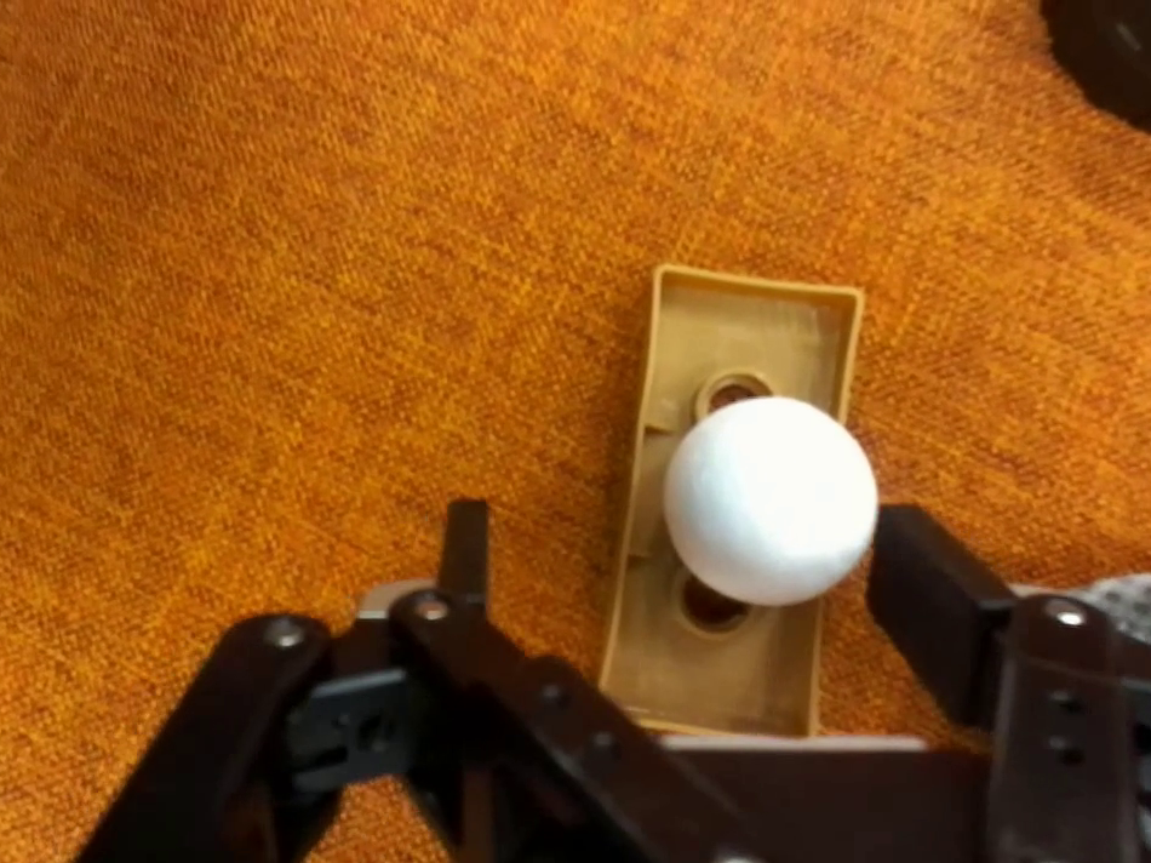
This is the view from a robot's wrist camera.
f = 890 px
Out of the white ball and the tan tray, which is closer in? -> the white ball
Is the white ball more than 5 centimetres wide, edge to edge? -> no
